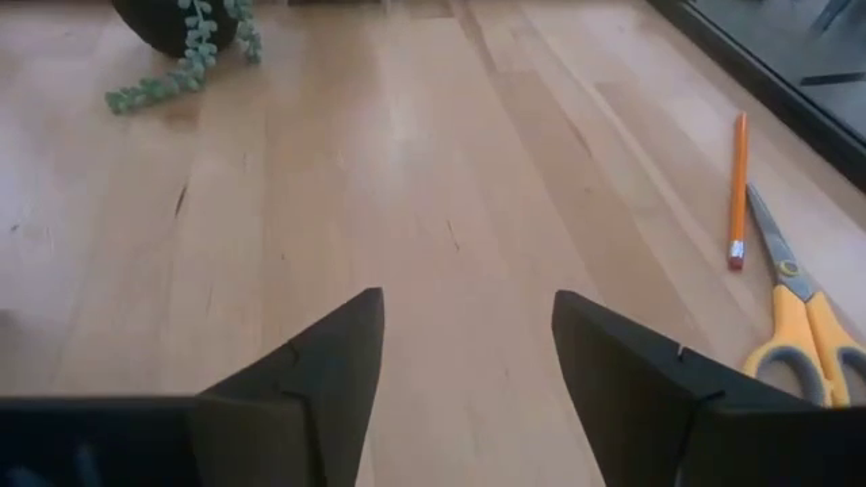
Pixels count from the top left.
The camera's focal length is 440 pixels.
**Sideways adjustment for the pencil? A rough figure will do. Tell me briefly.**
Estimate: 0.24 meters to the right.

**Could you work out how far sideways the hand must move to line up with the scissors? A rough figure will do. Tell me briefly.**
From here, 0.19 meters to the right.

**What is the vertical displacement of the pencil from the gripper axis in the end effector's frame? A rough figure will do. Tell me briefly.**
Around 0.01 meters up, I think.

